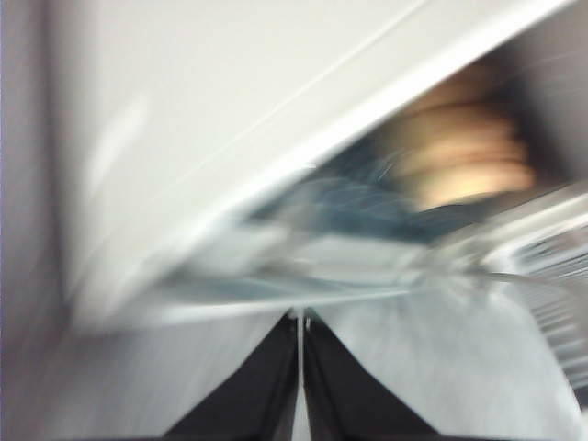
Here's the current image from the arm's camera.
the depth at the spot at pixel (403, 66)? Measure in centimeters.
8.9
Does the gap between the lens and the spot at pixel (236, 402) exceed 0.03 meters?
yes
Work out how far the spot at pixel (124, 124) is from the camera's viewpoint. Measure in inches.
6.2
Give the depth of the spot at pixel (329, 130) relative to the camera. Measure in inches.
4.0
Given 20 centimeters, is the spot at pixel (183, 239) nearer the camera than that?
yes
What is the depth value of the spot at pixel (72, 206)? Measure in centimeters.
19.5
